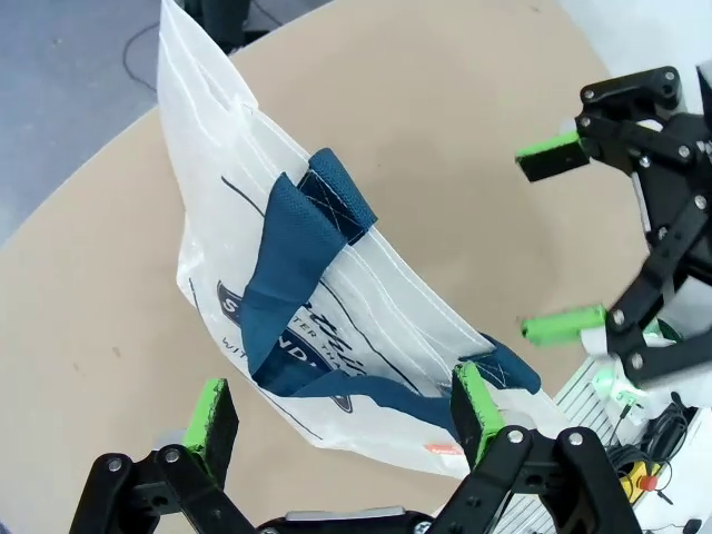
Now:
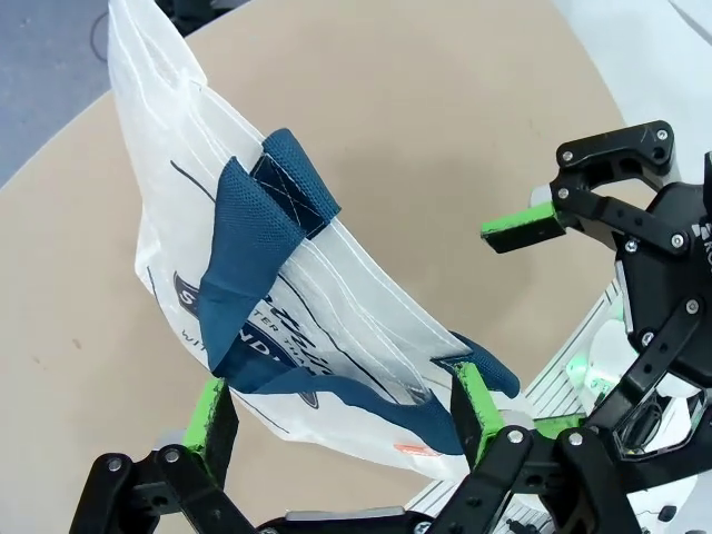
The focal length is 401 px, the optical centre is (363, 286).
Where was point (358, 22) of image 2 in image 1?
[386, 45]
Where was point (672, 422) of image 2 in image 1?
[698, 433]
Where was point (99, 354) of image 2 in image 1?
[139, 360]
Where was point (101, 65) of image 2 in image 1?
[136, 84]
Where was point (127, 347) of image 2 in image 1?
[167, 354]
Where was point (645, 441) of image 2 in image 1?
[671, 454]
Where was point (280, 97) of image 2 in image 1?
[314, 118]
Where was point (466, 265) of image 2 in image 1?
[494, 278]
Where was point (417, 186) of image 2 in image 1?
[446, 202]
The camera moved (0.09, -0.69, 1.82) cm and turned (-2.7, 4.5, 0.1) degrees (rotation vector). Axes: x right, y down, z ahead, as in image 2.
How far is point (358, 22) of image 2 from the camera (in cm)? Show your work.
Same point in image 1: (386, 45)
Lens distortion: too large to triangulate
Depth ≈ 41.1 cm
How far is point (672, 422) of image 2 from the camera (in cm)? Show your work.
Same point in image 1: (698, 433)
Lens distortion: too large to triangulate
Depth ≈ 81.9 cm
